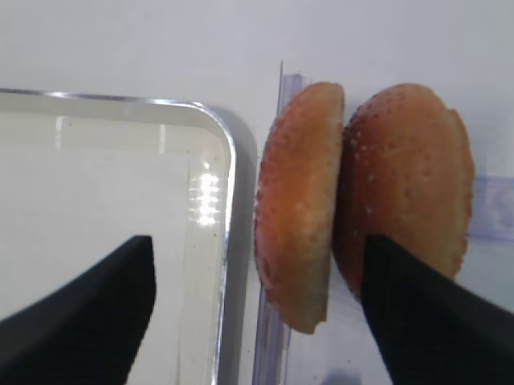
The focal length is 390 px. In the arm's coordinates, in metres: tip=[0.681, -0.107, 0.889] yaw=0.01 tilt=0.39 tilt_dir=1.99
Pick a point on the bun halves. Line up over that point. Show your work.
Bun halves: at (405, 184)
Going straight down, the gripper lands at: (258, 259)
Offset right in the picture ≈ 0.044 m
Offset up in the picture ≈ 0.025 m
Picture right, in the arm's axes = (cos(yaw), sin(yaw)) = (cos(0.01), sin(0.01)) = (1.000, 0.010)
Picture up, in the arm's axes = (-sin(yaw), cos(yaw)) = (-0.010, 1.000)
Move = offset right × picture right + offset up × picture up = 0.044 × (1.000, 0.010) + 0.025 × (-0.010, 1.000) = (0.044, 0.025) m
Goal = tip + move = (0.681, -0.107) + (0.044, 0.025) = (0.725, -0.082) m
Distance to move = √(0.044² + 0.025²) = 0.051 m
Lined up before the move (within 0.02 m)? 0.051 ≥ 0.02, so no
